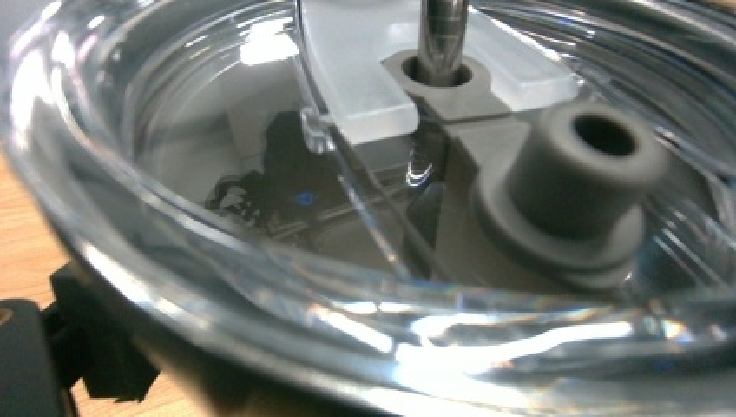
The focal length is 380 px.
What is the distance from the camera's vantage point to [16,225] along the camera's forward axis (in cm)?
22.7

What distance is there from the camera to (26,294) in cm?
19.6

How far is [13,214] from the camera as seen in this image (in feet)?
0.764

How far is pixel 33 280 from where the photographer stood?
20.2 centimetres

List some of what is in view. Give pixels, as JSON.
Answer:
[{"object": "clear lid", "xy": [261, 174]}, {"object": "metal straw", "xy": [441, 33]}, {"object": "grey stopper", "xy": [577, 174]}]

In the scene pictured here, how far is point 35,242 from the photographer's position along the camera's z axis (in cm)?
21.9
